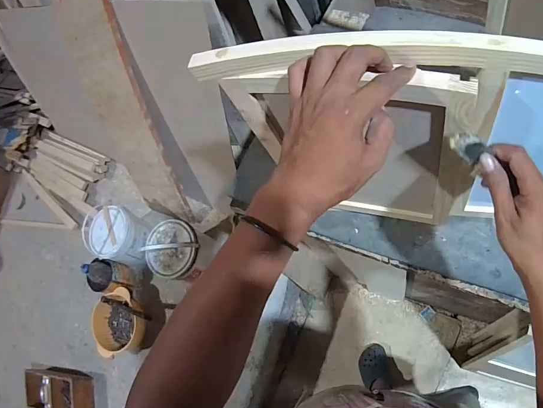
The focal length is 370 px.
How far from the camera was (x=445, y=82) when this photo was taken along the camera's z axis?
0.272 m

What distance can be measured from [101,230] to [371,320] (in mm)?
994

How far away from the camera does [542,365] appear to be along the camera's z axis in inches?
10.55

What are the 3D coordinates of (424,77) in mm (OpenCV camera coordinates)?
(123, -109, 279)

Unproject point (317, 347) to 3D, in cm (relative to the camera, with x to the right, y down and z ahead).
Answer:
(16.0, 51.9, 127.0)

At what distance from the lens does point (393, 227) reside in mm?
603

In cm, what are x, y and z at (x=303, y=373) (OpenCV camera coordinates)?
(10.2, 61.2, 124.3)

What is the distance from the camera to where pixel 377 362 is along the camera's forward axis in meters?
1.165

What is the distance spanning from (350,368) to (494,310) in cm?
54.2

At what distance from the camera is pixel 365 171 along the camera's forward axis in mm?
276

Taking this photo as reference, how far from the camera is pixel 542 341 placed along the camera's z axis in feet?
0.890

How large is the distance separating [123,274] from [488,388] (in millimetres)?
1362

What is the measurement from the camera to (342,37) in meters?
0.275

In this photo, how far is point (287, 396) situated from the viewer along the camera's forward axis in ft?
3.969

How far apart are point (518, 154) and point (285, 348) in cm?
117.8

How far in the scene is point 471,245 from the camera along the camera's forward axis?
546mm
